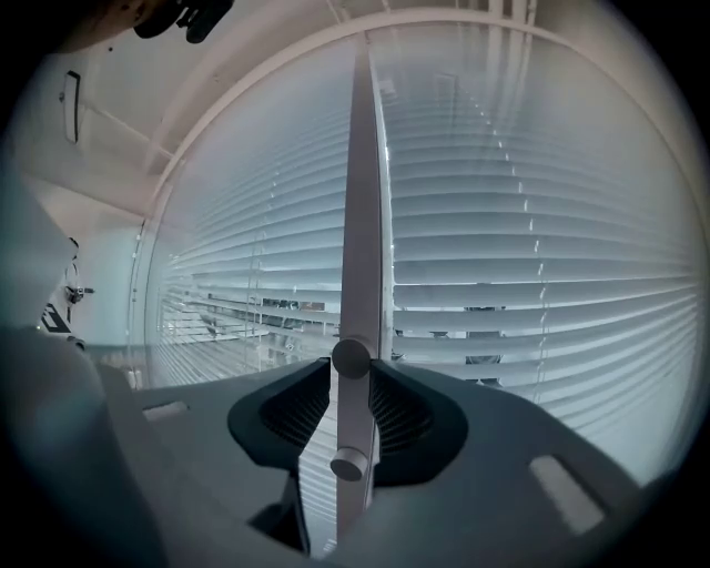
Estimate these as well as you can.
For the small knob @ (350, 358) and the surface at (454, 313), which is farther from the camera? surface at (454, 313)
When you look at this photo, can you tell me which of the two, the surface at (450, 212) or the surface at (283, 174), is positioned farther away from the camera that took it? surface at (283, 174)
What distance is the surface at (242, 361) from the camera at, in centimeters? Just the number. 22.0
